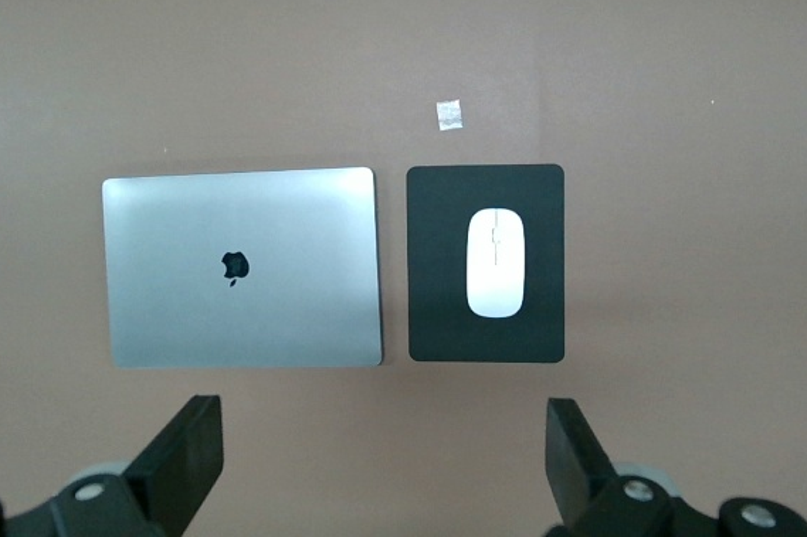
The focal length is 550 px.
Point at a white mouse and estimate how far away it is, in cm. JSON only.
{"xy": [495, 245], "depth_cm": 57.3}
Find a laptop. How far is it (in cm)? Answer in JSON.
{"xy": [237, 268], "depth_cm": 59.1}
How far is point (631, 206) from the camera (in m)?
0.560
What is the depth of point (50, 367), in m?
0.627
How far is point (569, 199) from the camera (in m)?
0.565
